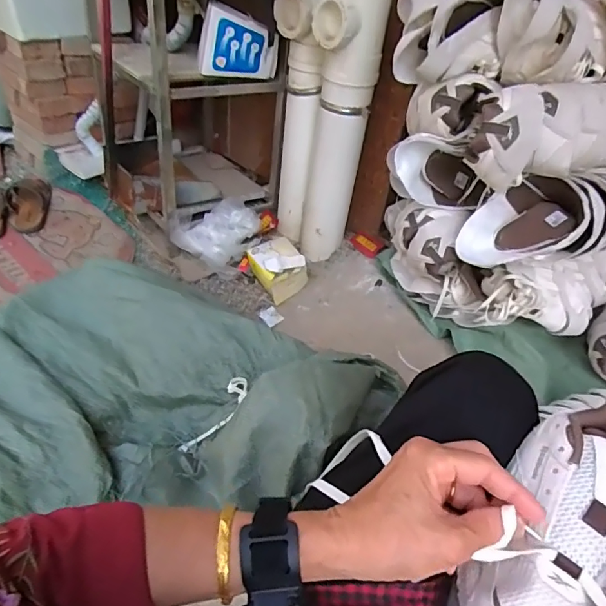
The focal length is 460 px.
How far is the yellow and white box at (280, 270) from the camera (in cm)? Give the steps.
Edge pixels: (262, 242), (298, 292)
Actual size: about 15.2 cm
Apparent size = sqrt((298 - 262)^2 + (292 - 242)^2) = 62 px
Depth = focal length * actual size / apparent size = 460 * 15.2 / 62 = 112.8 cm
